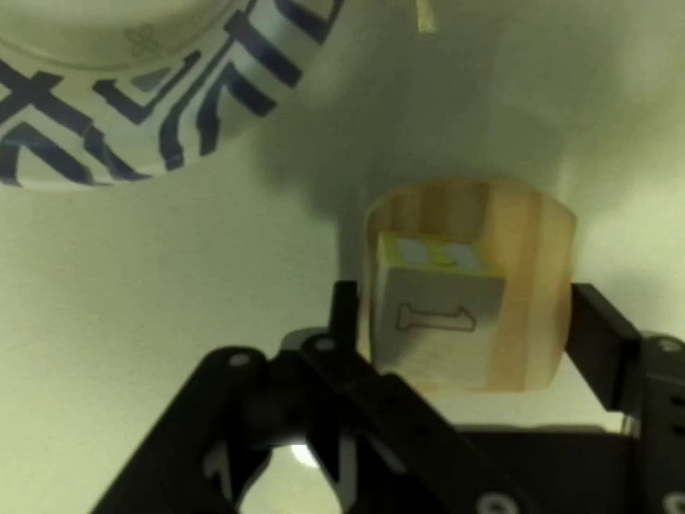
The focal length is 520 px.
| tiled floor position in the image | tiled floor not found |
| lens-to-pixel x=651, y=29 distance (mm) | 152 |
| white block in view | yes |
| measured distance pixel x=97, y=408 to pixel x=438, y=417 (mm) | 153 |
